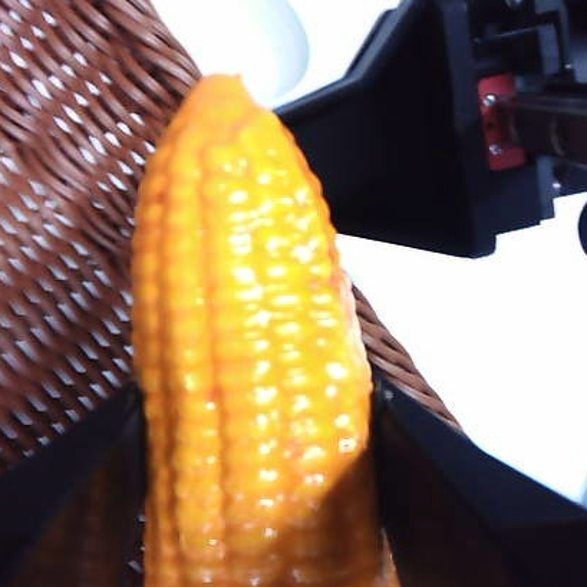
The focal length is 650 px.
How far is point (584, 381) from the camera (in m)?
0.51
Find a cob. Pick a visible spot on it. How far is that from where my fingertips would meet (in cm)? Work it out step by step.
Where the fingertips would meet: at (258, 396), depth ≈ 13.3 cm
Cob: at (250, 378), depth ≈ 11.4 cm
Ahead = object depth - fingertip depth = 11.4 - 13.3 = -1.9 cm
Right of the fingertips ≈ -0.1 cm
Down from the fingertips ≈ -0.7 cm
Total distance = √(ahead² + right² + down²) = √((-1.9)² + (-0.1)² + (-0.7)²) = 2.0 cm
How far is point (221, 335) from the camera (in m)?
0.12
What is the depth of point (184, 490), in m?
0.11
